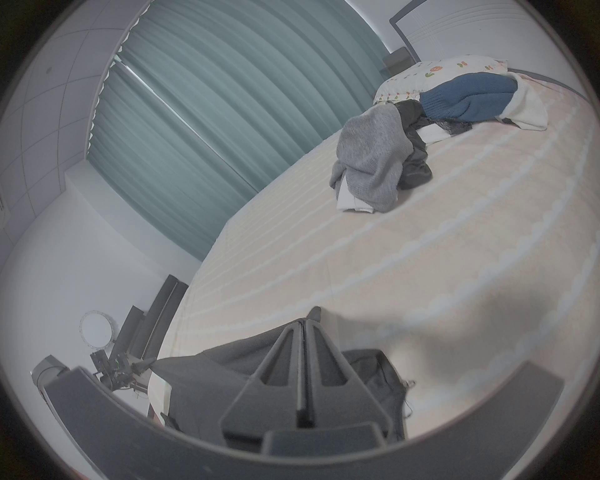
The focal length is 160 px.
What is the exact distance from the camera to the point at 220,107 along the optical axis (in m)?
1.043

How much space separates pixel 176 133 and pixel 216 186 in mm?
687

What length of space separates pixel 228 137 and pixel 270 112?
1.416 ft

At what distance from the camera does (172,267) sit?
6.214 feet

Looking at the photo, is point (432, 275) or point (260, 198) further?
point (260, 198)

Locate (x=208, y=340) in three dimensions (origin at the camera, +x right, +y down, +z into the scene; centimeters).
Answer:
(-24.1, 26.6, 35.1)

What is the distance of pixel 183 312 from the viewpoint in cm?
67.2

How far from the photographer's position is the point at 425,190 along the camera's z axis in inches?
8.14

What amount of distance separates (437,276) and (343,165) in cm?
28.3

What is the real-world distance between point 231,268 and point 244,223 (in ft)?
1.224

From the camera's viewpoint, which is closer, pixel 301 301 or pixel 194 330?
pixel 301 301

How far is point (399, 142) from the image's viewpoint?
7.93 inches

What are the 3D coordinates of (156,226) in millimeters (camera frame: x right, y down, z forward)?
(-2080, -206, 1872)

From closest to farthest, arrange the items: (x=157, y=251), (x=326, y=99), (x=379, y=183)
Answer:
(x=379, y=183) → (x=326, y=99) → (x=157, y=251)

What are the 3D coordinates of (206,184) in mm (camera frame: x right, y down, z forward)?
(-995, -588, 1523)

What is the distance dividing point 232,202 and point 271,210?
1.190m

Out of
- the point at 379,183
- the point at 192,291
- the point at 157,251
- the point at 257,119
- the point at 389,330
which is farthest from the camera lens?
the point at 157,251

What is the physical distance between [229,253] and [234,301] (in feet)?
1.206

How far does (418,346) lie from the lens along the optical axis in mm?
110

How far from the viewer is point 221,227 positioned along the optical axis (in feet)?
6.201

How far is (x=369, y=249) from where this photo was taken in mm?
219

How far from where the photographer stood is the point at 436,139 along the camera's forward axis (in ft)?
0.802

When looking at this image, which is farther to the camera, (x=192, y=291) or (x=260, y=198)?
(x=260, y=198)
